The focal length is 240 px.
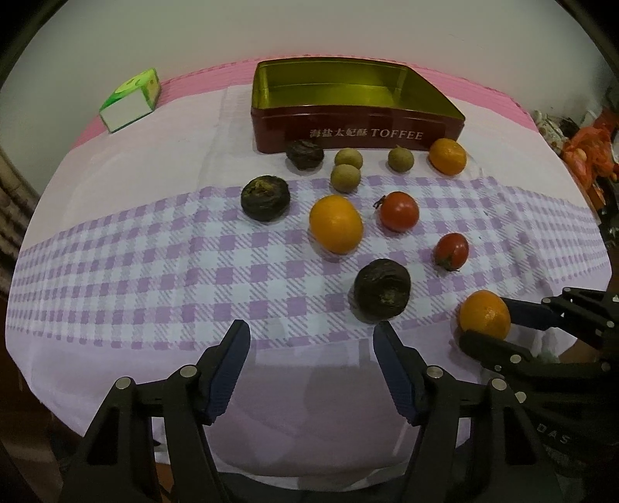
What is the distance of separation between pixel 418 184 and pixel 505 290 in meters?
0.131

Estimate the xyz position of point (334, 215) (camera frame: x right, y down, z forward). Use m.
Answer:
(0.016, -0.030, 0.149)

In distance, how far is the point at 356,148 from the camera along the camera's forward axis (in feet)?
0.730

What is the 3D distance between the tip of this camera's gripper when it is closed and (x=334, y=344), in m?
0.026

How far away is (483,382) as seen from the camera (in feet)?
0.414

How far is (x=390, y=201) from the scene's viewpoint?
163mm

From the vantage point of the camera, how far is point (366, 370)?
136mm

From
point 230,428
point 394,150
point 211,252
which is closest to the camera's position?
point 230,428

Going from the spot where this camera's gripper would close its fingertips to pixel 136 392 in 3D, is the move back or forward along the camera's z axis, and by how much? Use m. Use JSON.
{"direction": "back", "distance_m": 0.072}

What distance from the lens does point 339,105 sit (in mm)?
174

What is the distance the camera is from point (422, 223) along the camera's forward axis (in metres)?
0.185

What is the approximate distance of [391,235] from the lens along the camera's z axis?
178 mm

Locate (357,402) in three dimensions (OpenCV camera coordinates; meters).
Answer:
(0.029, 0.087, 0.127)

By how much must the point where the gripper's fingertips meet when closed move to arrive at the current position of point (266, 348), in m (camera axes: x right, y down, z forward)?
(-0.027, 0.019, 0.011)

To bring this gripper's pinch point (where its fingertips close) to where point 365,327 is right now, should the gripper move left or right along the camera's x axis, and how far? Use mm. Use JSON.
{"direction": "right", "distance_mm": 37}

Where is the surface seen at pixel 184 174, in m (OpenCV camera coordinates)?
(-0.127, -0.089, 0.205)

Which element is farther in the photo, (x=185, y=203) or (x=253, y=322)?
(x=185, y=203)

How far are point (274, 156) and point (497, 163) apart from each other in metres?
0.298

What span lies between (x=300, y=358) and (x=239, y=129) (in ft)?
0.810

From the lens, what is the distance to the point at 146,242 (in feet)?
0.562

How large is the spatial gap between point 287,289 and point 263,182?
79 millimetres

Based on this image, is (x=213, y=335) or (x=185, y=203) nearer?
(x=213, y=335)

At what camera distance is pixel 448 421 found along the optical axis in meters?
0.046

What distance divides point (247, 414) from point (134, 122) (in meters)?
0.452

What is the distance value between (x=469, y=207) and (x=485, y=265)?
63mm

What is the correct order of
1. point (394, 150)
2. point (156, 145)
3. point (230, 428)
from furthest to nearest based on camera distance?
point (156, 145) > point (394, 150) > point (230, 428)

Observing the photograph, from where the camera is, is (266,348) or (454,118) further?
(454,118)
